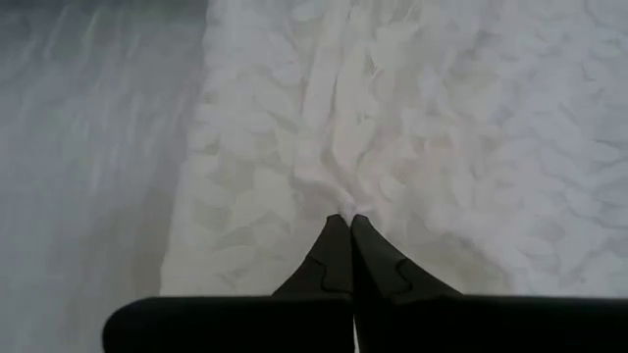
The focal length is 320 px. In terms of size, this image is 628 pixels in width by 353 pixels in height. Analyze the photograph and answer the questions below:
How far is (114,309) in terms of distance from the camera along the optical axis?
0.405 ft

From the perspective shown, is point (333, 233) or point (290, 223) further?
point (290, 223)

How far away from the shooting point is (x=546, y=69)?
0.582ft

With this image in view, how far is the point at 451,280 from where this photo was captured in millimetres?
148

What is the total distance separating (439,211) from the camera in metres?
0.15

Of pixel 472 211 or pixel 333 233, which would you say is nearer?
pixel 333 233

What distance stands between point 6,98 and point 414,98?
183mm

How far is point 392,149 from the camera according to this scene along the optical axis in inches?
6.03

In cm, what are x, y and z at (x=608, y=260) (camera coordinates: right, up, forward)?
(14.7, -4.1, 15.8)

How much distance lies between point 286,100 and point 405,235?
0.08m

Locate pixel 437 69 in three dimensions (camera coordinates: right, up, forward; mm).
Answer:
(63, 57, 166)

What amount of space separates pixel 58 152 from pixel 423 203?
6.34 inches

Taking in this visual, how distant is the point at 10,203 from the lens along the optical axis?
0.412 feet

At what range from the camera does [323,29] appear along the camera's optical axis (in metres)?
0.16

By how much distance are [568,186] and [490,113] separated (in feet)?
0.18

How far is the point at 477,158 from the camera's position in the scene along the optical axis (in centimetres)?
16.0

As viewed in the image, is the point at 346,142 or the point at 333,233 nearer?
the point at 333,233

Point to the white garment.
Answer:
(342, 208)
